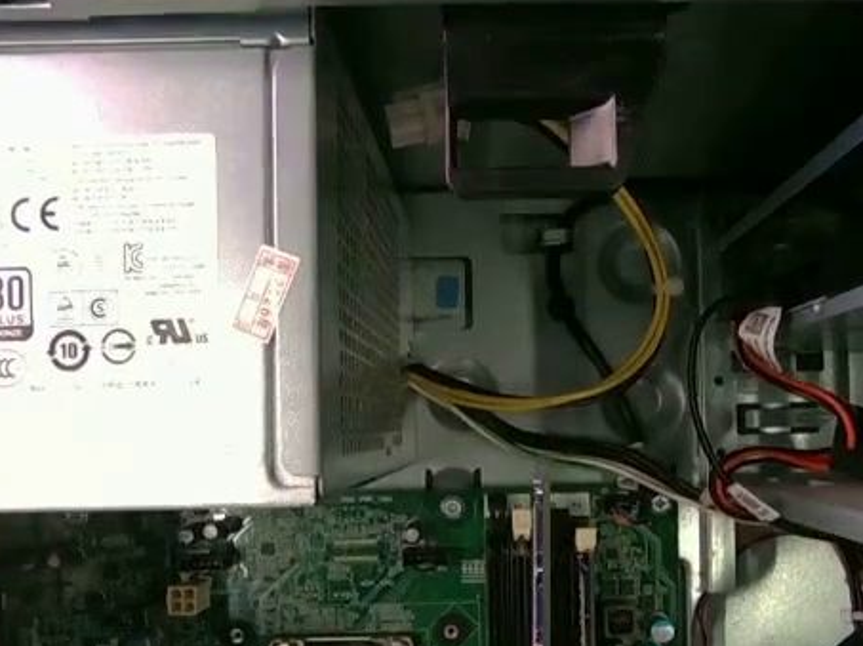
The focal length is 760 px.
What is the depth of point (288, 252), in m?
0.12
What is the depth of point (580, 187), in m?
0.13
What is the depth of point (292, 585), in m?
0.26
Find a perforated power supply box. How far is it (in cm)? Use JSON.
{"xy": [94, 178], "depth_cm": 12.3}
